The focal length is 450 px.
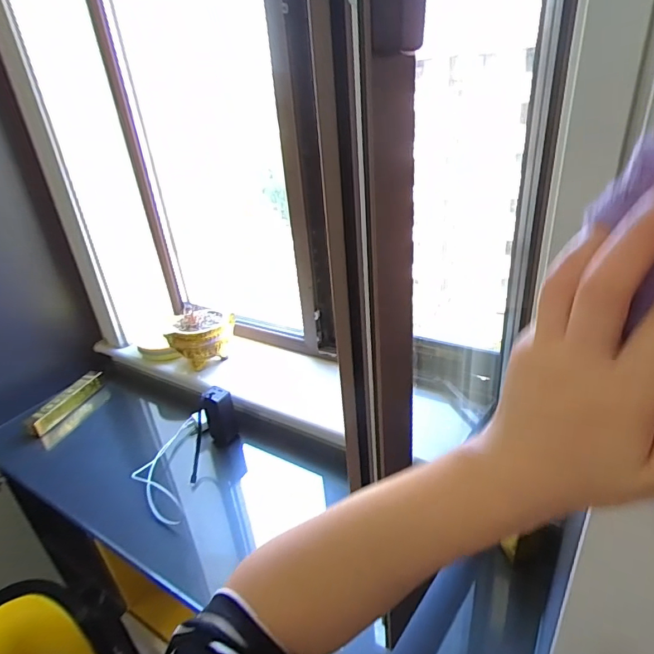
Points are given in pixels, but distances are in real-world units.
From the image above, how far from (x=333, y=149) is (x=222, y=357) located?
934mm

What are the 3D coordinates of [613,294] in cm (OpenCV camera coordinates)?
(11.3, -1.3, 17.6)

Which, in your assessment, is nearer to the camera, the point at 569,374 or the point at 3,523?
the point at 569,374

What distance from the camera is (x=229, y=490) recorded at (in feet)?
3.498

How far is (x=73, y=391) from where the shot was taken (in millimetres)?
1022

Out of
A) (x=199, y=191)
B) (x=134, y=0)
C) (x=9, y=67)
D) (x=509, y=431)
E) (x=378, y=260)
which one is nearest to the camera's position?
(x=509, y=431)

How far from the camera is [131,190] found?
1229mm

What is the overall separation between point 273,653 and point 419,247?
626 mm

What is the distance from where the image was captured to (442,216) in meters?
0.760

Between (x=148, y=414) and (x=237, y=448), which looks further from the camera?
(x=148, y=414)

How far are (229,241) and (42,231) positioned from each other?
0.633 metres

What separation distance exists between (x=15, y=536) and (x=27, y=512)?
0.062 metres

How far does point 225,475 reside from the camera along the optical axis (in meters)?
1.046

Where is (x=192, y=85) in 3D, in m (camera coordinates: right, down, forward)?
(-0.398, -0.710, 1.313)

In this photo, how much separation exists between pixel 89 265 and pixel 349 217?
1.106 metres

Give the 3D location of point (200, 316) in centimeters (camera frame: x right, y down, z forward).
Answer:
(-33.2, -2.8, 116.9)

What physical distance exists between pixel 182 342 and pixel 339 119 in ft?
2.825

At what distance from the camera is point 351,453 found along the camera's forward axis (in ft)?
1.532

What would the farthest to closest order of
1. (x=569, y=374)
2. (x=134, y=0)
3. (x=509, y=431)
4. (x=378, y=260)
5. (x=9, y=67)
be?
(x=134, y=0) > (x=9, y=67) > (x=378, y=260) > (x=509, y=431) > (x=569, y=374)

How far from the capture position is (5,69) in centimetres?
98.7

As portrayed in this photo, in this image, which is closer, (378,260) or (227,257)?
(378,260)

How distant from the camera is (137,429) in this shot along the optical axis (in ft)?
4.270

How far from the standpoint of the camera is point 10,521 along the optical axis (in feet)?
3.315
